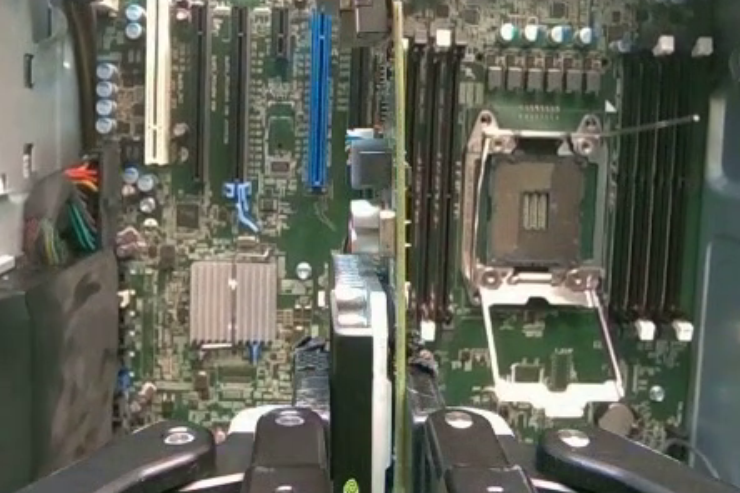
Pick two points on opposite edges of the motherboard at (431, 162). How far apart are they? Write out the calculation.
Real span ≈ 30.5 cm
Opposite edges: (122, 153), (700, 171)
Span in pixels = sqrt((700 - 122)^2 + (171 - 153)^2) = 578 px
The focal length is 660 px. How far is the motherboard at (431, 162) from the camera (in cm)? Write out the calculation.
Depth = focal length * real span / span in pixels = 660 * 30.5 / 578 = 34.8 cm
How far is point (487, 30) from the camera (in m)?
0.341
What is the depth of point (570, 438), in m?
0.106
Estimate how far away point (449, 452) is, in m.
0.103
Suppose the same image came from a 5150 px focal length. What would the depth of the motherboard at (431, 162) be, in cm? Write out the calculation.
Depth = focal length * real span / span in pixels = 5150 * 30.5 / 578 = 271.8 cm
